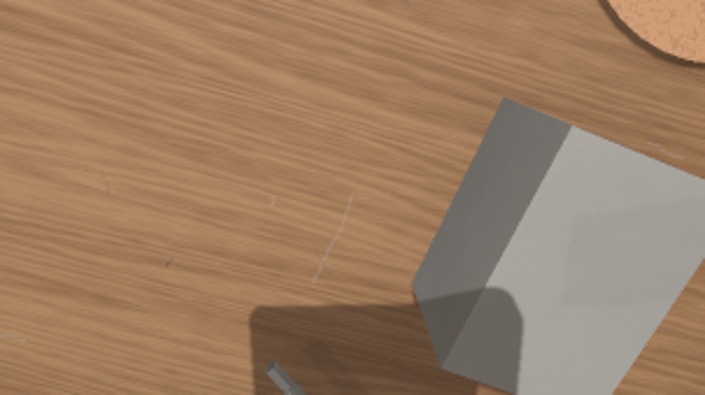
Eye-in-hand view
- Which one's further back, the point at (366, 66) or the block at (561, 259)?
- the point at (366, 66)
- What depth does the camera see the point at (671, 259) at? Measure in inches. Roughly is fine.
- 6in
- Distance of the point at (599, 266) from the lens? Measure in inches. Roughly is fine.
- 6in
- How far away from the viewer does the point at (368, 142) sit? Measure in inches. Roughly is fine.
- 7in
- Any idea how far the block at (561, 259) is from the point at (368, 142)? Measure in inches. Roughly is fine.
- 3in
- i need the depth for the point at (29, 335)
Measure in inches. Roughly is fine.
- 8in
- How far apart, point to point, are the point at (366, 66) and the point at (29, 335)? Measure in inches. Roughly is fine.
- 6in
